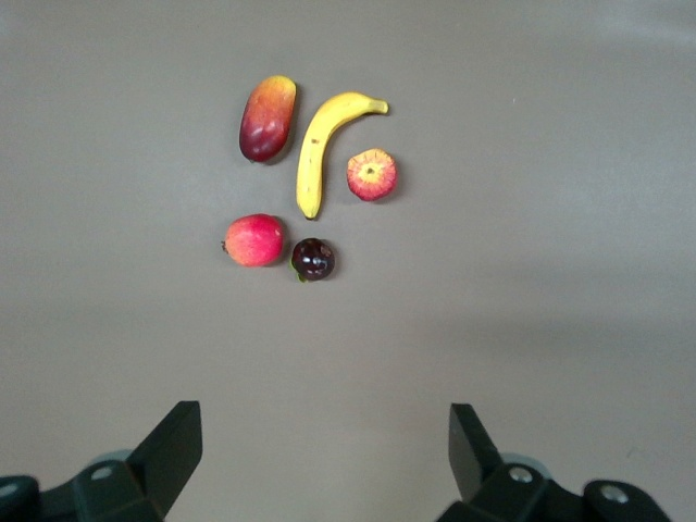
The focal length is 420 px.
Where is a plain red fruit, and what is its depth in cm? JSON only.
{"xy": [252, 244], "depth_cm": 57.1}
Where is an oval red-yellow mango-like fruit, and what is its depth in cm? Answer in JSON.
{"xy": [264, 129], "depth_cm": 56.3}
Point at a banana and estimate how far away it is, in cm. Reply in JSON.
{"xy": [344, 108], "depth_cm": 56.8}
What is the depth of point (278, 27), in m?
0.597
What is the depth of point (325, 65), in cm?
59.5
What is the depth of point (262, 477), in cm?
67.0
